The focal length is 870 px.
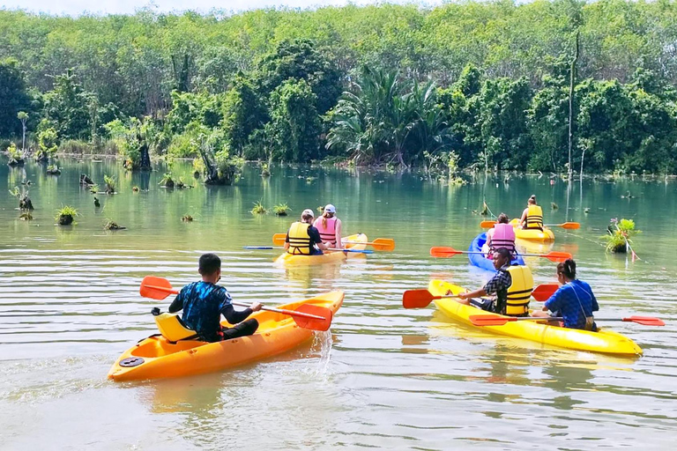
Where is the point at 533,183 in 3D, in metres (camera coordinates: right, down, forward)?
(10.45, -2.24, 46.81)

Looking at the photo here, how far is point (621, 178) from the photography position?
171 feet

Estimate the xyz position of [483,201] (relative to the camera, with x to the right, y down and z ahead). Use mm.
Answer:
(5617, -939, 33875)

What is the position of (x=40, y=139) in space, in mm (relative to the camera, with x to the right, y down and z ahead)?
(-19962, -5750, 58500)

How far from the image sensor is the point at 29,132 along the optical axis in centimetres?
7250

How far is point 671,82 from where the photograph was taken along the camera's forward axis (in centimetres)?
6488

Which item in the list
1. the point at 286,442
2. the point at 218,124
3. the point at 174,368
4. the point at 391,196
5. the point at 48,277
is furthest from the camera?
the point at 218,124

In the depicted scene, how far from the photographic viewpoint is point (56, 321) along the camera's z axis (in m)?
10.4

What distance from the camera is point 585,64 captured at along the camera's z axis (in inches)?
2625

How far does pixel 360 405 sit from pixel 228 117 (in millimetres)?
61255

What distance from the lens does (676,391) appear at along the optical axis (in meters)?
8.10

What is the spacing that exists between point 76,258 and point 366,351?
8.14m

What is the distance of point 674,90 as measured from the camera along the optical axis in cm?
5756

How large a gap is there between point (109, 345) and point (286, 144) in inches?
2229

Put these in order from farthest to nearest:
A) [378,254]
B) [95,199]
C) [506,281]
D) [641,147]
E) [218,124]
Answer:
[218,124]
[641,147]
[95,199]
[378,254]
[506,281]

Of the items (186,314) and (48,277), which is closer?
(186,314)

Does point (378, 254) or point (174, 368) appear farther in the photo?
point (378, 254)

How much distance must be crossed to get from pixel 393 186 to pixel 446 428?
35034 millimetres

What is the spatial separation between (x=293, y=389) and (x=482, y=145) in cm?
5355

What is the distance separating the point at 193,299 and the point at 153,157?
61.0m

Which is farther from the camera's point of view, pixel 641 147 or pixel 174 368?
pixel 641 147

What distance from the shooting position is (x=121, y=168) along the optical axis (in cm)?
5091

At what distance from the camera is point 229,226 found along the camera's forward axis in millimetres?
22469
